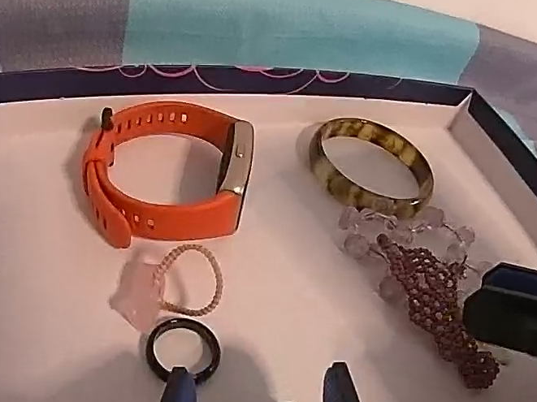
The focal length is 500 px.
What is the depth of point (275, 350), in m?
0.156
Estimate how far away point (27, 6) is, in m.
0.210
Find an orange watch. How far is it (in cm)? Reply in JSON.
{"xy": [121, 216], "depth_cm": 15.4}
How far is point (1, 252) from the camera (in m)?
0.151
